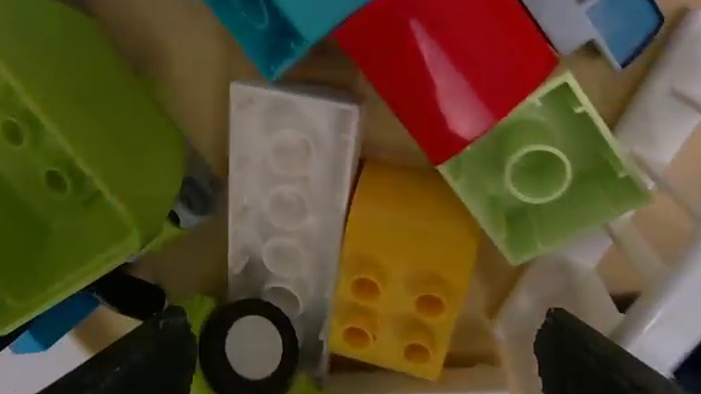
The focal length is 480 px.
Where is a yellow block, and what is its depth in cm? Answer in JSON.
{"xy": [406, 266], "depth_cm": 11.8}
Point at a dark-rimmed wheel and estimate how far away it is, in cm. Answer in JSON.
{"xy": [247, 352], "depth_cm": 12.7}
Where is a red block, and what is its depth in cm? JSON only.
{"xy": [448, 44], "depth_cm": 9.0}
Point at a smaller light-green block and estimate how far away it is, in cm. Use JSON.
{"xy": [546, 167], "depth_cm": 10.0}
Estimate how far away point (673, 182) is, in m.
0.114
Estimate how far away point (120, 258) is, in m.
0.100
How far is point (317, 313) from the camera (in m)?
0.137
